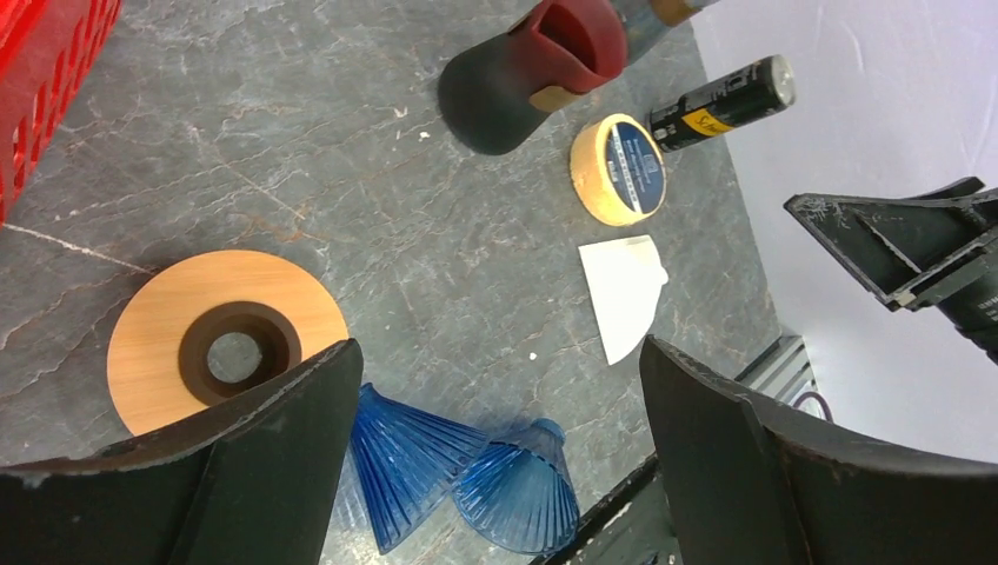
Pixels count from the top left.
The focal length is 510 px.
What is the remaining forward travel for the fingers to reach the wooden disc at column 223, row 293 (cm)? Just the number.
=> 9.2
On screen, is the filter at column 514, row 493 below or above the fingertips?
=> Below
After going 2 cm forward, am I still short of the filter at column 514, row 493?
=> Yep
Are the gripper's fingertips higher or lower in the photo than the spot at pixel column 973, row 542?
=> Higher
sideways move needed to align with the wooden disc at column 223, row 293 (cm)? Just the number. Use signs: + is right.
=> -15.3
